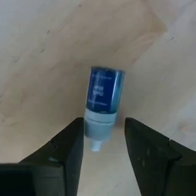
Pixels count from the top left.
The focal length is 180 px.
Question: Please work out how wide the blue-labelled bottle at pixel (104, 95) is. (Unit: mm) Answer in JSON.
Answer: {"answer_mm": 18}

